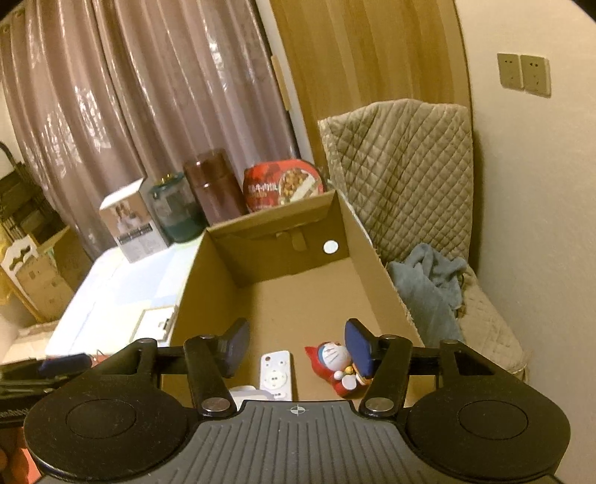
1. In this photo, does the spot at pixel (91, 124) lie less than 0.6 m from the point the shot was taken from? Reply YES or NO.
NO.
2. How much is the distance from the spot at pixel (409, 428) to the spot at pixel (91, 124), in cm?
Approx. 188 cm.
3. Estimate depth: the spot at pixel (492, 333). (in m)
Approx. 0.58 m.
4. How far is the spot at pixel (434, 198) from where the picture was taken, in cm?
Approx. 68 cm.
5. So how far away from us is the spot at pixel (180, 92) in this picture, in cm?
Approx. 121 cm.
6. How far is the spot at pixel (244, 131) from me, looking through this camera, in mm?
Approx. 1330 mm.
